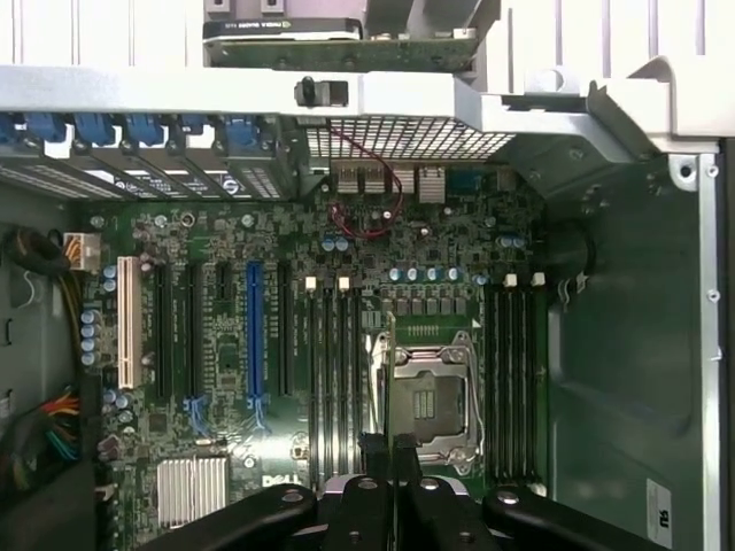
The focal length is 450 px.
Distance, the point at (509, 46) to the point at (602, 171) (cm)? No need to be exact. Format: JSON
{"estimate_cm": 19}
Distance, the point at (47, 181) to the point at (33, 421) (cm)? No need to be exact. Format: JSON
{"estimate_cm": 13}
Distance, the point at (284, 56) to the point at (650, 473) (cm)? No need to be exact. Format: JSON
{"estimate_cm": 30}
